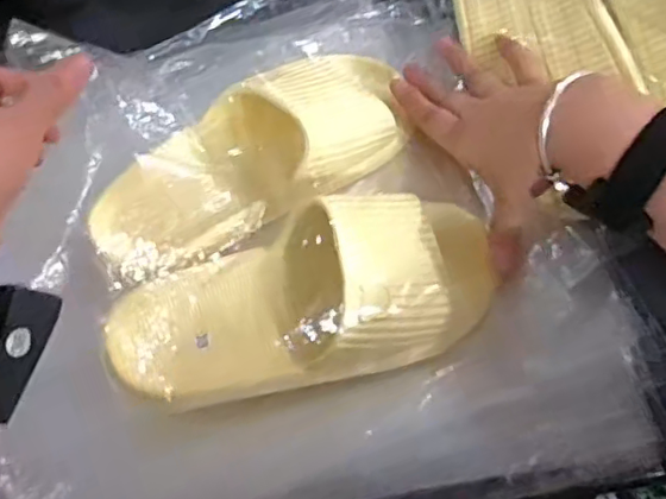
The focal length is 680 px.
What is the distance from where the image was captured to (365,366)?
1.302ft

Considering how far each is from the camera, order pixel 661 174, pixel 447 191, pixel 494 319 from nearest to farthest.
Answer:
1. pixel 661 174
2. pixel 494 319
3. pixel 447 191

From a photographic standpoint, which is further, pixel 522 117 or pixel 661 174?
pixel 522 117

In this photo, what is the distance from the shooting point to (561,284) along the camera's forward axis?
42.8 cm

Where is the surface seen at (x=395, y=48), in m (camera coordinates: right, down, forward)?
(0.048, -0.156, 0.524)

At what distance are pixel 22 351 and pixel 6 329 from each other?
0.01 metres

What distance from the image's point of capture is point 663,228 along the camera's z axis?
354mm

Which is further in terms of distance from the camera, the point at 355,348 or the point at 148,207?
the point at 148,207

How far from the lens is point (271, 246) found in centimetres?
43.2

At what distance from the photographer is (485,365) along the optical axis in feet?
1.38

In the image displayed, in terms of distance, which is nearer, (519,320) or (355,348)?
(355,348)

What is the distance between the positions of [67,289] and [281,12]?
0.874ft

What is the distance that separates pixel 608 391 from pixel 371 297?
160mm

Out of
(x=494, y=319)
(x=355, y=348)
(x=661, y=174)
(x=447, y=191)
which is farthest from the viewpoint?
(x=447, y=191)

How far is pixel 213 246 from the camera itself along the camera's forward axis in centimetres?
40.8

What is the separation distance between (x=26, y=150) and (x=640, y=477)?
387 mm

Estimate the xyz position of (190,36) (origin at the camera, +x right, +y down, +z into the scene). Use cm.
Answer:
(-11.2, -16.8, 53.1)

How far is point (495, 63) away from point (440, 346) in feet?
0.67

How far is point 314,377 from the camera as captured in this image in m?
0.39

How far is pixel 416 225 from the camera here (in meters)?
0.42

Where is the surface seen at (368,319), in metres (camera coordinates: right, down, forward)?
(0.020, 0.040, 0.385)

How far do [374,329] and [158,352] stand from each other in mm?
122

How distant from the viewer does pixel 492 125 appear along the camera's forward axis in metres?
0.43
